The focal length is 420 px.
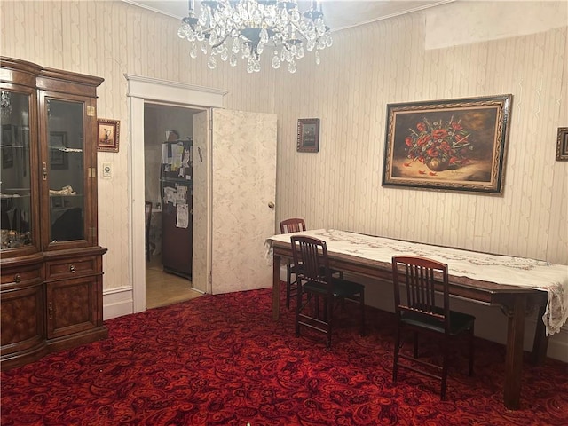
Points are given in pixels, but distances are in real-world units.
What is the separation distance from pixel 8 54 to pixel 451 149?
3782 mm

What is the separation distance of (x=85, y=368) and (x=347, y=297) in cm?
210

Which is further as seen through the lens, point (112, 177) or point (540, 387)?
point (112, 177)

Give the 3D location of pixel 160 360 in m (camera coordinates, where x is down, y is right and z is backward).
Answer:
(1.11, -0.93, -3.13)

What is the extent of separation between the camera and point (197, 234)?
4.95 m

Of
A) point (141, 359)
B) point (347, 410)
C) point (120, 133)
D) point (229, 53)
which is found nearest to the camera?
point (347, 410)

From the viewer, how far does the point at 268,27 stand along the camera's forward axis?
8.93ft

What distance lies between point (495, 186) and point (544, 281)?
3.79 feet

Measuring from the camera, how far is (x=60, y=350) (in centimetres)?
324

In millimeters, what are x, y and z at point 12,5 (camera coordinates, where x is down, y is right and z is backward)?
(-1626, -2128, -3260)

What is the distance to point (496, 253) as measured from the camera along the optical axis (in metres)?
3.58

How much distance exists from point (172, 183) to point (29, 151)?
260 cm

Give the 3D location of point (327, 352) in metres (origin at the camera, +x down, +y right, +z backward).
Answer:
(1.13, 0.35, -3.35)

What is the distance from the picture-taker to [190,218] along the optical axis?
536cm

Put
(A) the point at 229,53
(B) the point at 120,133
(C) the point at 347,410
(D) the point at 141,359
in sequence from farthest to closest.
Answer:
(A) the point at 229,53 > (B) the point at 120,133 > (D) the point at 141,359 > (C) the point at 347,410

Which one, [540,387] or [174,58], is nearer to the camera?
[540,387]

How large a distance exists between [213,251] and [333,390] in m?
2.41

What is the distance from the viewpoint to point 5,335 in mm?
2918

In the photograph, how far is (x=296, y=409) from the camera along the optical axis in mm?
2541

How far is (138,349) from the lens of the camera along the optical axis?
10.9 ft

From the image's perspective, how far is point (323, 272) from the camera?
3.55m

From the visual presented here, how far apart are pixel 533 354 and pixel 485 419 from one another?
101 centimetres

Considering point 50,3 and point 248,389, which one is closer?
point 248,389
